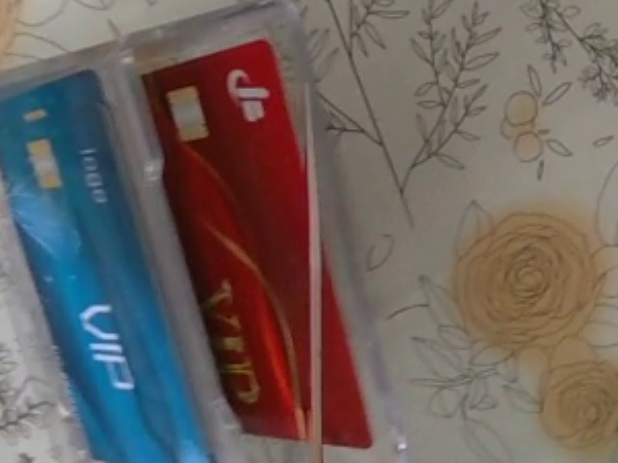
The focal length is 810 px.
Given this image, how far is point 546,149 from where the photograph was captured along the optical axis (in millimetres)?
221

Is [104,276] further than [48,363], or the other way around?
[48,363]

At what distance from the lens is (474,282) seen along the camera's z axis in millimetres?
225

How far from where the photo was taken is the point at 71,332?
19.1cm

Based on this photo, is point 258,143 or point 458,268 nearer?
point 258,143

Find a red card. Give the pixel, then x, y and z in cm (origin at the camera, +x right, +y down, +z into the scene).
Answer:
(239, 237), at (-1.4, 0.1, 16.9)

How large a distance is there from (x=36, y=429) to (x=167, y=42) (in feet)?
0.393

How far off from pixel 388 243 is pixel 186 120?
0.249ft

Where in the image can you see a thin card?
[316,340]

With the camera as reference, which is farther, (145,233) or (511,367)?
(511,367)

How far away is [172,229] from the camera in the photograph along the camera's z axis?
15.8 centimetres

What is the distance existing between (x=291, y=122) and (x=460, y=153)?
80mm

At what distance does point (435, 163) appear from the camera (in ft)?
0.714

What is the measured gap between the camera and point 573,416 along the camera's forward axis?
23.5 cm

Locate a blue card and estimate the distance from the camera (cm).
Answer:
(104, 278), 17.5 cm

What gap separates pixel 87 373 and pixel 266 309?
51 millimetres

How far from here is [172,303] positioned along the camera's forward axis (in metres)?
0.163

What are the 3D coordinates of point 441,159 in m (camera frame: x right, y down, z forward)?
(0.036, -0.020, 0.218)

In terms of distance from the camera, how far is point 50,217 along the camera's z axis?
180mm

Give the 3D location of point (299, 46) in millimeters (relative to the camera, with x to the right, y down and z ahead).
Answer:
(-2, -34, 147)
